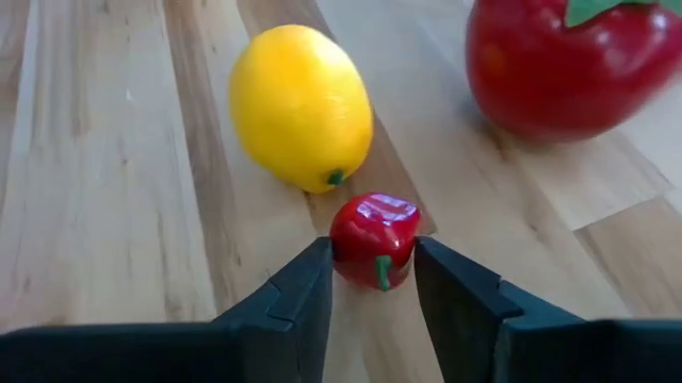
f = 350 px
Of the yellow lemon or the red tomato located at (565,66), which one would someone be wrong to call the one on the left in this photo?
the red tomato

Which object has less sideways clearance from the picture's right border, the red tomato located at (565,66) or the yellow lemon?
the red tomato

